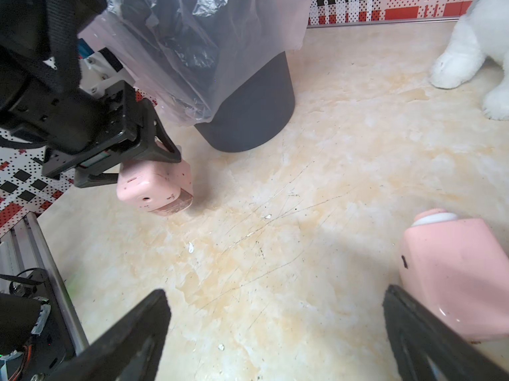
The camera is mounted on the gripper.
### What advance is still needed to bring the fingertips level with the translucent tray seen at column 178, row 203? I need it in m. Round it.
0.19 meters.

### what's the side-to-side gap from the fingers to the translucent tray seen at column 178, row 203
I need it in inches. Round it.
Left 5 inches.

